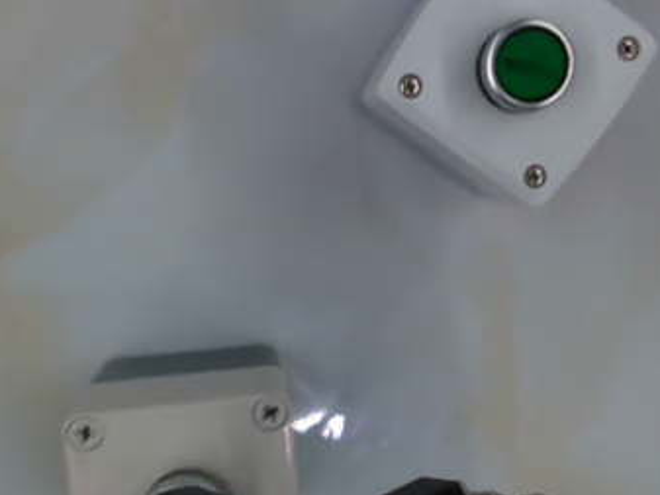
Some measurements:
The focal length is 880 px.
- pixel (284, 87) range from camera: 0.364 m.
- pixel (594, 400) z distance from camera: 0.392 m.
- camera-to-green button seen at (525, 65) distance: 0.286 m.
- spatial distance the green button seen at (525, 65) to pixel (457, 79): 0.023 m.
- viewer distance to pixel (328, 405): 0.380 m.
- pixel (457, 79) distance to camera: 0.296 m.
